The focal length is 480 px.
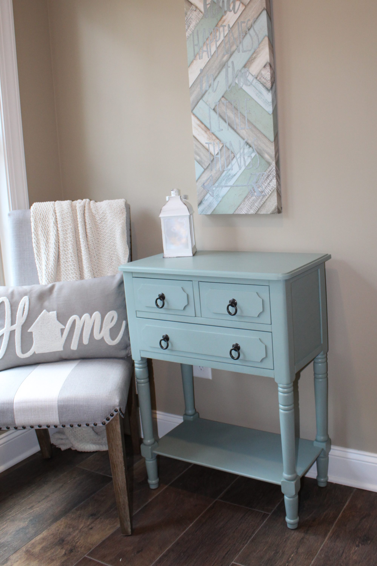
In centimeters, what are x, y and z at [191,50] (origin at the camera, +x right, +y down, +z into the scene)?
(1, -86, 177)

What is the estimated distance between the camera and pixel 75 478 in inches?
76.9

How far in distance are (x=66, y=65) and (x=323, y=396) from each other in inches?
71.2

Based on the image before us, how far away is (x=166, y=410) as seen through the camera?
2.20 m

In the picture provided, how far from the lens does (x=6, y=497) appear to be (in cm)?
186

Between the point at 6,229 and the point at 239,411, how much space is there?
128 cm

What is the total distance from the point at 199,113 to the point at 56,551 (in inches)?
63.3

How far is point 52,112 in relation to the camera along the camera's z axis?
225 centimetres

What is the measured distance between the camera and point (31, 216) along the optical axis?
6.38ft

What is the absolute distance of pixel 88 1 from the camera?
6.72 feet

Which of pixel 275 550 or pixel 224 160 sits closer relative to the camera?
pixel 275 550

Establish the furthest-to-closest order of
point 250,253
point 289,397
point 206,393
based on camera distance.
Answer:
point 206,393 → point 250,253 → point 289,397

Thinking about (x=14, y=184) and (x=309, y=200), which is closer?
(x=309, y=200)

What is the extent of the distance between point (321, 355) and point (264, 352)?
326mm

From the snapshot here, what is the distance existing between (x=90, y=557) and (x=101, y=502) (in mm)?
272

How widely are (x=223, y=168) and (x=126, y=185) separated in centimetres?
51

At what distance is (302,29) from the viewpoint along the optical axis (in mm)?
1572

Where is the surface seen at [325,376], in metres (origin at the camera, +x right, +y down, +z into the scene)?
(0.48, 0.33, 1.66)

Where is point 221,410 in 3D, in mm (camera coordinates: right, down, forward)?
(142, 541, 2023)

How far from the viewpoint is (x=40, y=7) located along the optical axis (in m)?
2.14

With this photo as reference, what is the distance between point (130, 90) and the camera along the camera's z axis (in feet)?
6.57

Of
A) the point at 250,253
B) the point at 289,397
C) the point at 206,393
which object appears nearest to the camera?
the point at 289,397
